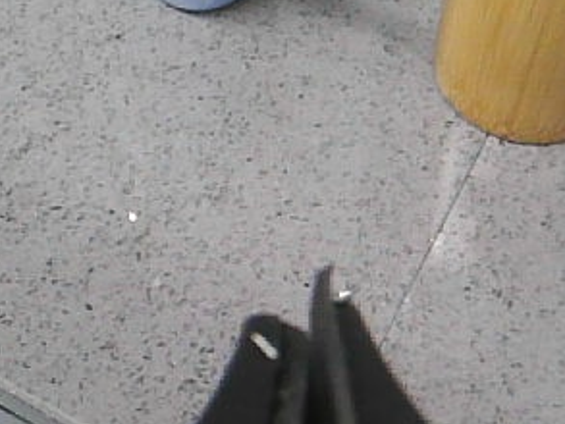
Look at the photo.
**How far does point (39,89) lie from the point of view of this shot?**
Roughly 16.0 in from the viewpoint.

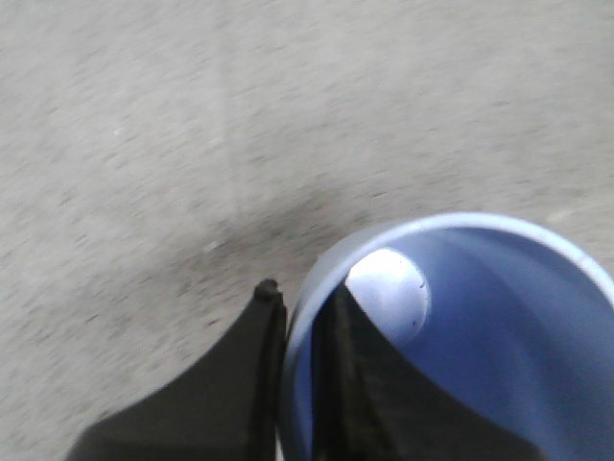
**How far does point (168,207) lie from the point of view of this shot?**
Roughly 10.5 in from the viewpoint.

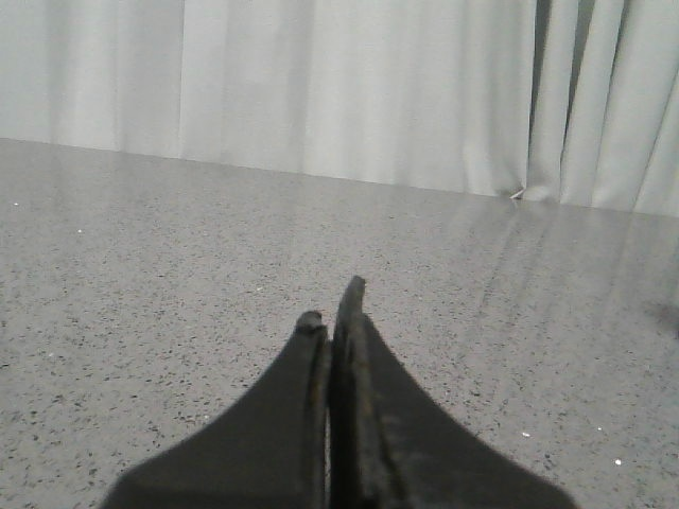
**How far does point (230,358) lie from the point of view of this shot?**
Roughly 11.8 in from the viewpoint.

